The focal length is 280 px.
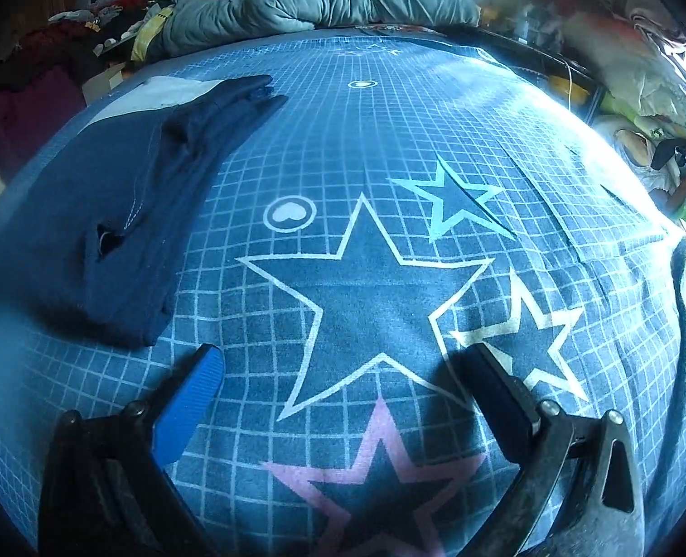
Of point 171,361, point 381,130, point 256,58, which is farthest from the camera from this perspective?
point 256,58

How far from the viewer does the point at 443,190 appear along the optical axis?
0.492ft

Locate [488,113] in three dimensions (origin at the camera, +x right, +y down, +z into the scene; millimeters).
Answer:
(157, -178, 232)

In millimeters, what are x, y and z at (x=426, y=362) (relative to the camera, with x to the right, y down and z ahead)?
(31, 31, 96)

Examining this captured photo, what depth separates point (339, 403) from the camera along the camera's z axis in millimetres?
88

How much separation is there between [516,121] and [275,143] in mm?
257

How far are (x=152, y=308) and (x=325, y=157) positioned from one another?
13.5cm

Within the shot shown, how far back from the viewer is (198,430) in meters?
0.081

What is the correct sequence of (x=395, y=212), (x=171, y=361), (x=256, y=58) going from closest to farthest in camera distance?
(x=171, y=361), (x=395, y=212), (x=256, y=58)

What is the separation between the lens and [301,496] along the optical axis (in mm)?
70

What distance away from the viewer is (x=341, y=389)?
0.091 meters

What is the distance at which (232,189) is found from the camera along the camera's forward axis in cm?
15.4

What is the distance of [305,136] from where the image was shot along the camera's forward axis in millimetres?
188

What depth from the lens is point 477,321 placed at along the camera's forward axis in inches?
4.10

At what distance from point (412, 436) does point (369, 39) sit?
0.838 meters

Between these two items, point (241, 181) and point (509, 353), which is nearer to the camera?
point (509, 353)

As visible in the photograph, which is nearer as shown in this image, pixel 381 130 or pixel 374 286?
pixel 374 286

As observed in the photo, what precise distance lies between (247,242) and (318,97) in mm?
208

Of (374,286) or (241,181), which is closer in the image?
(374,286)

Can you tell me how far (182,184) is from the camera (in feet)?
0.437

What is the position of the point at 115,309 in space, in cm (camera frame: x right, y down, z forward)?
(-9.5, 1.3, 8.7)

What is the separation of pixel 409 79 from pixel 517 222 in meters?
0.283

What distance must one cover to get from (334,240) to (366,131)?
11.7 cm
